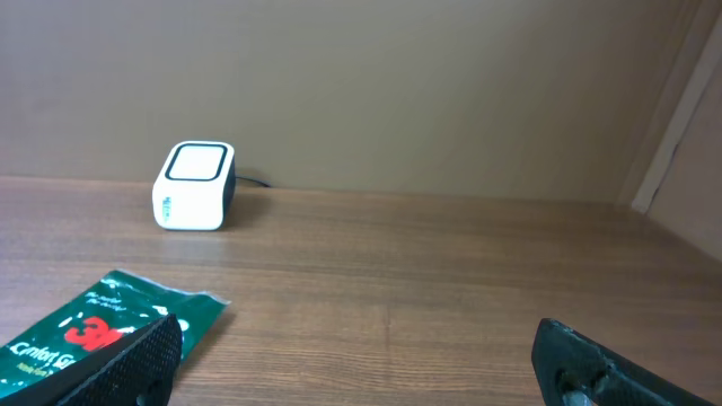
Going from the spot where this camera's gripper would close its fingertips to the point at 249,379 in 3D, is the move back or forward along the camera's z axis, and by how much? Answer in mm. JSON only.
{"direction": "forward", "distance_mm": 194}

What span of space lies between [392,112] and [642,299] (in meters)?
0.41

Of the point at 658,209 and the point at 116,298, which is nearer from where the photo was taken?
the point at 116,298

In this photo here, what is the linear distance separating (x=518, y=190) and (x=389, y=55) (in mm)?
327

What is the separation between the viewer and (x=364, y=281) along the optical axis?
16.23 inches

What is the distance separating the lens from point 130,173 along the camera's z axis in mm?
614

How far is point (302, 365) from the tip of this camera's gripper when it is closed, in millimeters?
237

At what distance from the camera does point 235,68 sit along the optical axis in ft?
1.81

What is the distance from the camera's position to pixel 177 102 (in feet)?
1.87

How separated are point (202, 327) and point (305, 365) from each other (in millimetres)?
97

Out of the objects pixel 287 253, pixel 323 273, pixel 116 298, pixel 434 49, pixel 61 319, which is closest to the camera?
pixel 61 319

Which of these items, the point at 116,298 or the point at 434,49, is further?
the point at 434,49

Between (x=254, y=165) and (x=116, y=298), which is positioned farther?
(x=254, y=165)

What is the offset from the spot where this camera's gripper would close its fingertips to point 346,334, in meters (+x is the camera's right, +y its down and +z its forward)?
(-0.009, 0.088, 0.244)

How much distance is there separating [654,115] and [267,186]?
2.157 ft

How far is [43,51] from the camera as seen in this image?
0.53 metres

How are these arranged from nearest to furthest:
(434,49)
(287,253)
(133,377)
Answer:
(133,377), (287,253), (434,49)

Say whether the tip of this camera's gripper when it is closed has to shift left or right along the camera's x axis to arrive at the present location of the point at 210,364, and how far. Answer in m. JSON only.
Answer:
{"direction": "left", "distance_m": 0.120}

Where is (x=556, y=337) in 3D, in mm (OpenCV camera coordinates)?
(46, 31, 84)

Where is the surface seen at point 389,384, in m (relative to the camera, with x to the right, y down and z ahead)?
(0.026, 0.147, 0.294)

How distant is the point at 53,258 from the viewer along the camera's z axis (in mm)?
412

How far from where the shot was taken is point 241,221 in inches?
20.36

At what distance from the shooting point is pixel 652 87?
581 millimetres

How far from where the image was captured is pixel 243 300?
1.216 ft

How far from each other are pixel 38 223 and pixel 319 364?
1.435 feet

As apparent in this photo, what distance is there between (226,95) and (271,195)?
0.560 ft

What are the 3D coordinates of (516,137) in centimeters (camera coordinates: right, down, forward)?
(26.6, -10.9, 61.1)
